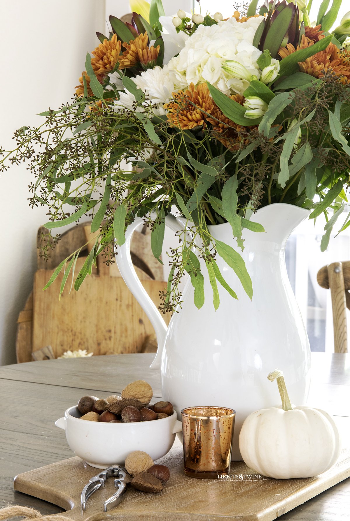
1. How much farther from the camera is the pitcher handle at pixel column 139, row 287 than the copper mercury glass votive holder at pixel column 207, row 441?
(A) 158 mm
(B) 78 mm
(C) 38 mm
A
2. Give the depth of the spot at column 216, row 395 relative to the camera.
(A) 1736 mm
(B) 393 mm
(C) 3650 mm
(D) 826 mm
D
3. Estimate the true distance between the copper mercury glass votive holder at pixel column 207, row 441 and the white pumpkin at pixel column 289, row 439.
(A) 150 mm
(B) 78 mm
B
4. Let me know the depth of the white pumpkin.
(A) 756 mm
(B) 1253 mm
A
5. Find the depth of the white ceramic pitcher.
(A) 833 mm
(B) 1578 mm
(C) 439 mm
A
